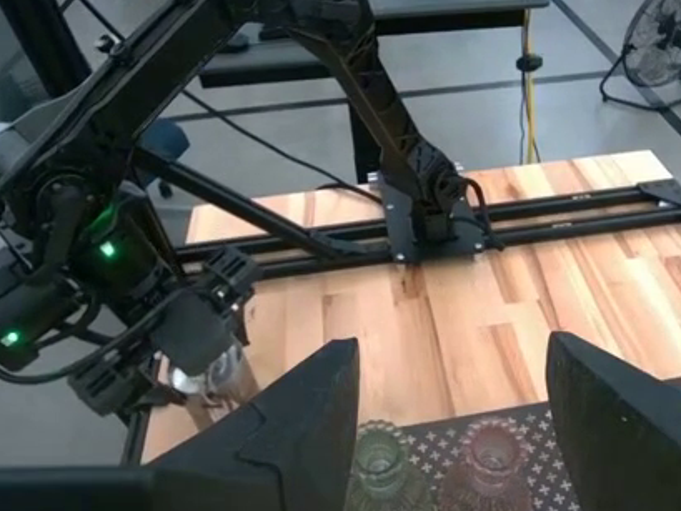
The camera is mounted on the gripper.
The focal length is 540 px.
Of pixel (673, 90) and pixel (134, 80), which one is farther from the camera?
I'd go with pixel (673, 90).
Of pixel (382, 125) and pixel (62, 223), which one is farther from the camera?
I'd go with pixel (382, 125).
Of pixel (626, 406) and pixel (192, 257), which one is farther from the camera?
I'd go with pixel (192, 257).
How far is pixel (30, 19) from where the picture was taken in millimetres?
518 millimeters or so.
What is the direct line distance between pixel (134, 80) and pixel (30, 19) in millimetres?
It's about 214 millimeters.
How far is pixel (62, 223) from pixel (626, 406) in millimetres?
About 381 millimeters, straight-line.
